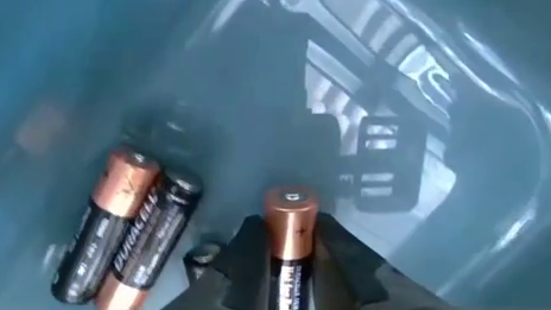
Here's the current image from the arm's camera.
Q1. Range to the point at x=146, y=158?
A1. 10.2 centimeters.

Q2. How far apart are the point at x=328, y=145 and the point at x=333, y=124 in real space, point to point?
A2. 0.6 centimeters.

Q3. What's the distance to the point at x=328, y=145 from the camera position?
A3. 11.2 centimeters.

